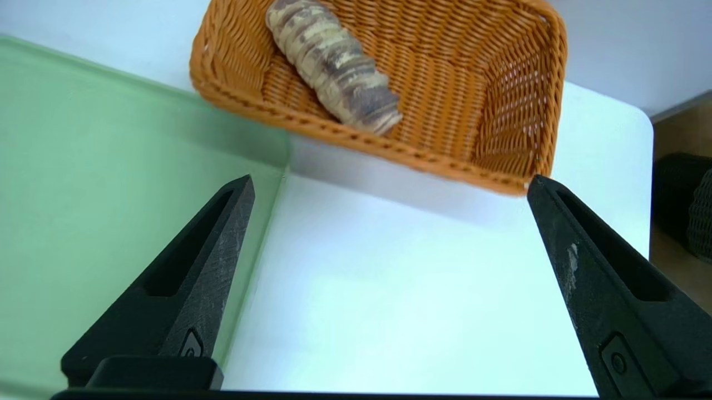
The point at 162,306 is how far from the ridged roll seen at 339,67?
approximately 281 millimetres
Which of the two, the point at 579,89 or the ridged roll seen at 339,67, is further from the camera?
the point at 579,89
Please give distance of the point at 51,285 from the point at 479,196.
approximately 389 millimetres
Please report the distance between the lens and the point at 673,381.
approximately 61 millimetres
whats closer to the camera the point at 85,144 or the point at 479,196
the point at 85,144
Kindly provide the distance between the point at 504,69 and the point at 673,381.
approximately 365 millimetres
